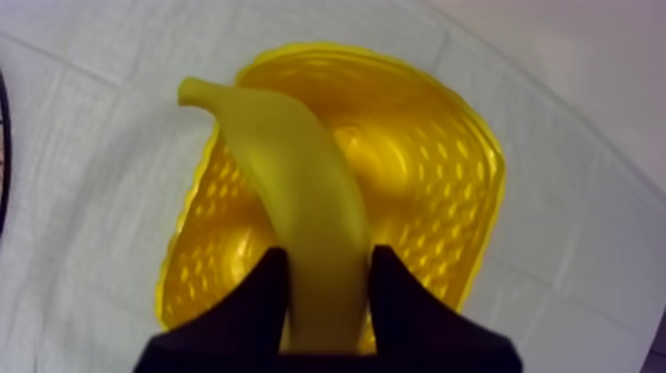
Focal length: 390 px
<question>Depth estimate for the spot at pixel column 321, row 92, please. Give it in cm.</question>
<answer>24.3 cm</answer>
<question>I want to know how far the spot at pixel column 321, row 92 is from the yellow basket at column 437, row 179. Give it in cm.</question>
<answer>11.0 cm</answer>
<question>In terms of distance to the camera, which is greater: the spot at pixel column 482, row 59 or the spot at pixel column 154, row 23?</question>
<answer>the spot at pixel column 482, row 59</answer>
<question>What's the depth of the yellow basket at column 437, row 179 in this frame (cm)?</question>
<answer>28.6 cm</answer>
